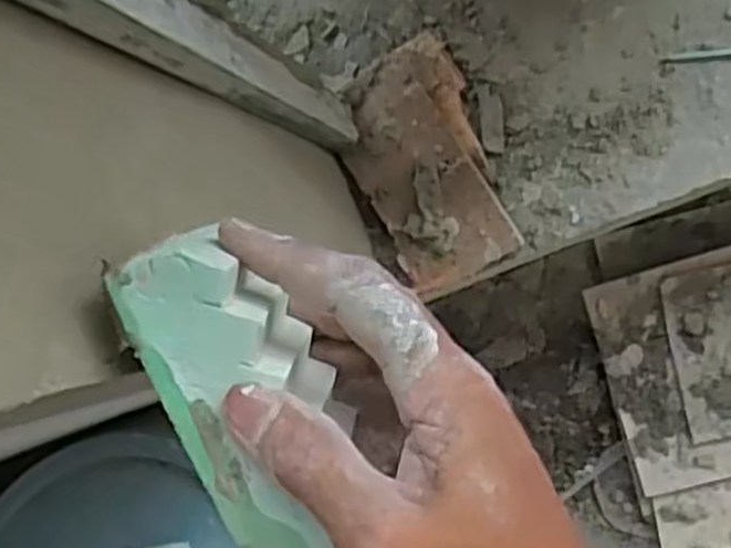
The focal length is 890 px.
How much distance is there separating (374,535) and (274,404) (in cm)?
5.1

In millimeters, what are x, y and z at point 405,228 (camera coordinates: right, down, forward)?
(30, -34, 655)

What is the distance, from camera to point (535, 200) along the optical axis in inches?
25.56

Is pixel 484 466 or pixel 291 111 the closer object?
pixel 484 466

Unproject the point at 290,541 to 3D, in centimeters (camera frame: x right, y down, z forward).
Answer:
(-2.3, 8.3, 27.5)

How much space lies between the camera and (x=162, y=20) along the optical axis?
379 millimetres

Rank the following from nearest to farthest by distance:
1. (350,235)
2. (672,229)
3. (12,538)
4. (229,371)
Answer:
(229,371)
(350,235)
(12,538)
(672,229)

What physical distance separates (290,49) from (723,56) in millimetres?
324

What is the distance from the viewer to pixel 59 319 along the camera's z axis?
26.5 cm

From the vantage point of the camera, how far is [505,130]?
2.149 feet

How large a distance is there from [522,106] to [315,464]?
0.46 metres

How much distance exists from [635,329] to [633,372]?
0.04 meters

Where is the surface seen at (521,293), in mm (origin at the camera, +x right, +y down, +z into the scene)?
(159, 20, 897)

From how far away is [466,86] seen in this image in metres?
0.66

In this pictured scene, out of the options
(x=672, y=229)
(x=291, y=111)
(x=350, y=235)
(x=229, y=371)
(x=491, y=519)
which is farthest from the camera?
(x=672, y=229)

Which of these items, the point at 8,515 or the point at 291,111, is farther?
the point at 8,515

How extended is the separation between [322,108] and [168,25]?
22.1 centimetres

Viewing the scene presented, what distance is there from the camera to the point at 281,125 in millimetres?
549

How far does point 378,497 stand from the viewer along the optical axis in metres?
0.24

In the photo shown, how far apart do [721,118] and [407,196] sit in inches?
9.19

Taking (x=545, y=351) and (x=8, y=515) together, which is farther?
(x=545, y=351)

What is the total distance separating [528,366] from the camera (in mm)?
913

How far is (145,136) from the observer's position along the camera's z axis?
1.223 feet
